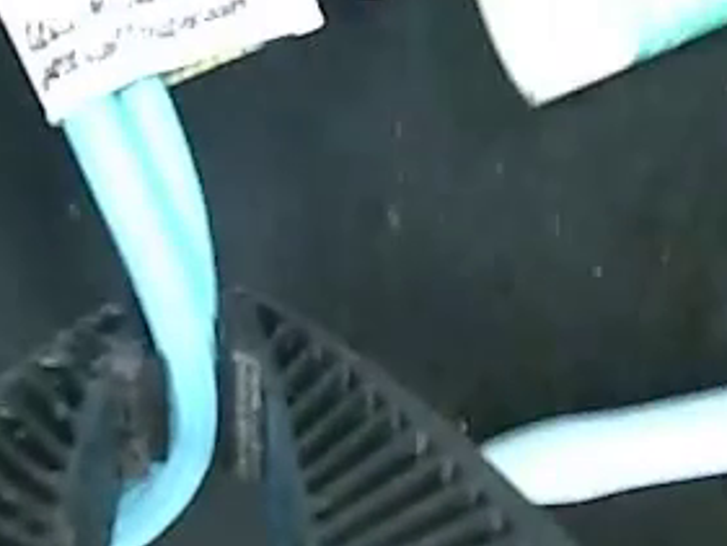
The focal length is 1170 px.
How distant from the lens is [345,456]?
0.352 ft

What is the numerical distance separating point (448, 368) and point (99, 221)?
56mm

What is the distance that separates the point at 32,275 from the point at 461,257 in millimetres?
62

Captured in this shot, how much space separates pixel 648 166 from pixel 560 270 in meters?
0.02

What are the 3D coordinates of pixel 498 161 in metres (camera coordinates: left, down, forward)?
(-0.018, -0.015, 0.163)

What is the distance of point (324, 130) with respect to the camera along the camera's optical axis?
15.8 centimetres

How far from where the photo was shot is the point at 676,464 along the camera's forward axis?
18.4 centimetres

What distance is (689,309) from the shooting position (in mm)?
177

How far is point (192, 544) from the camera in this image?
0.19 metres

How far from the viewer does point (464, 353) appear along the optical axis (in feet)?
0.58

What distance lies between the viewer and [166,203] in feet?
0.43

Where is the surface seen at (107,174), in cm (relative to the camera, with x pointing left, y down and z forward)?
(2.8, -1.1, 12.8)

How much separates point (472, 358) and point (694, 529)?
0.154 feet

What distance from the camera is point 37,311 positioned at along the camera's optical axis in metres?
0.17

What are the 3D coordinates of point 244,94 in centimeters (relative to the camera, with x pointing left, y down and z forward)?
(1.6, -2.4, 15.6)

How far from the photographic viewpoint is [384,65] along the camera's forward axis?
156mm

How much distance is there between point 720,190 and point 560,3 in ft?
0.12
